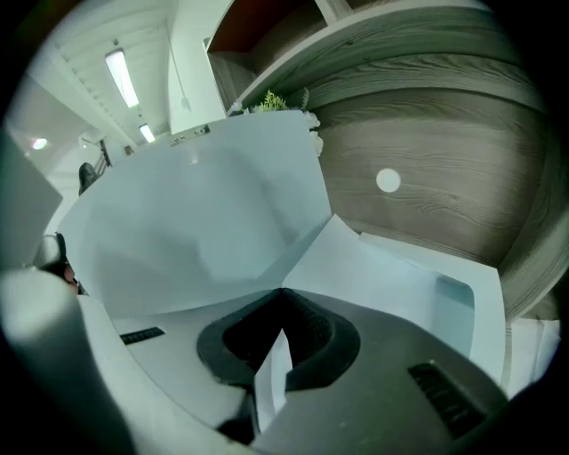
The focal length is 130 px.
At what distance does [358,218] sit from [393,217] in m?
0.088

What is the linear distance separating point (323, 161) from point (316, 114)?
113 mm

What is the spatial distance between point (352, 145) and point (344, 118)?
0.057 metres

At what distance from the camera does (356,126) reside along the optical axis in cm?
20.8

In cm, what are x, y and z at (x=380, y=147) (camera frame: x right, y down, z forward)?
(17.9, -14.4, 20.0)

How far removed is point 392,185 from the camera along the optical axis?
22.0 cm

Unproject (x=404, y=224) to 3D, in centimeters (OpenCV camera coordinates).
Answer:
(26.2, -0.1, 23.7)

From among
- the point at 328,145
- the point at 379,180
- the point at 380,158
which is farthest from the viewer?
the point at 328,145

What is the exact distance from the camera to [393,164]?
0.199m

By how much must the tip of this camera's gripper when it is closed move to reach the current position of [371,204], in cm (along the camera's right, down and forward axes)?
(20.8, -9.9, 17.4)

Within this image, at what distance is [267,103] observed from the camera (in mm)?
169

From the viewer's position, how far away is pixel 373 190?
25.7cm

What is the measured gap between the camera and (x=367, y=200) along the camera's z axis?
0.281 m

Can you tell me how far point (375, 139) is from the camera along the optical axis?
19.7 centimetres

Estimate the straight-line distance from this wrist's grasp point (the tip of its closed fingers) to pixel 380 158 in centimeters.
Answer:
28.4

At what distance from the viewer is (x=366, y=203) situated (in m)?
0.287

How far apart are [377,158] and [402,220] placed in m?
0.144

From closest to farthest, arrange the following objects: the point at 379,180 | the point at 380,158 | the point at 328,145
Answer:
the point at 380,158, the point at 379,180, the point at 328,145

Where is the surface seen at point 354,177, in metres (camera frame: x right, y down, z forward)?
(0.158, -0.108, 0.276)

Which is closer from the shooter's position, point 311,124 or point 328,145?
point 311,124

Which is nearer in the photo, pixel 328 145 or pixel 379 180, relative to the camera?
pixel 379 180

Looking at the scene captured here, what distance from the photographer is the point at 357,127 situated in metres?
0.207

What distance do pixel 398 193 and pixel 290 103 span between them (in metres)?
0.290
